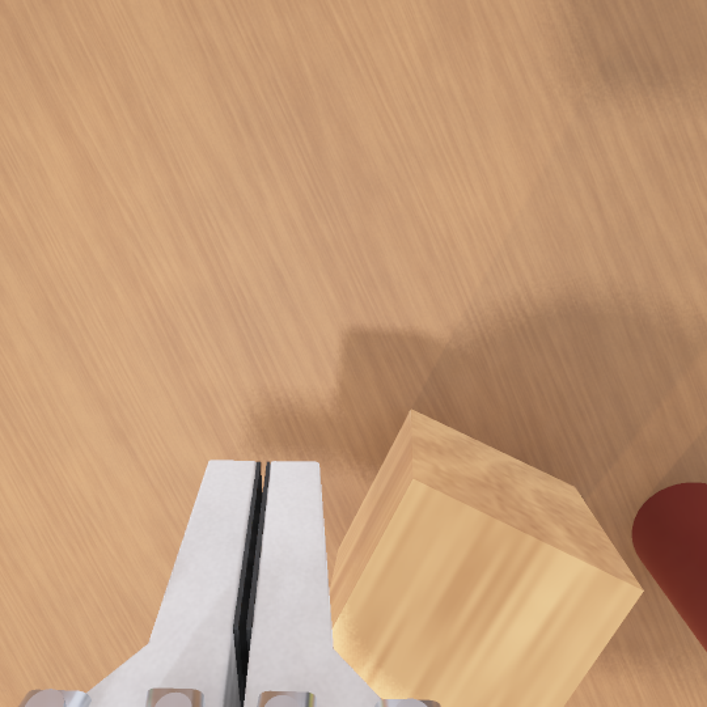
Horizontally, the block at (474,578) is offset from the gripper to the right.
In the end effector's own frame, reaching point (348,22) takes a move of 0.7in right, 3.2in up and 4.1in forward.
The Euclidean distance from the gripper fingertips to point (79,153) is 5.2in.
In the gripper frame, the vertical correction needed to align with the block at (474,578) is 1.0in down.
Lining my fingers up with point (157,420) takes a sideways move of 1.7in left.
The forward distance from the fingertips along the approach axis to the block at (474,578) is 0.2in.
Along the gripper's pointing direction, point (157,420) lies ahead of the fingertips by 2.9in.
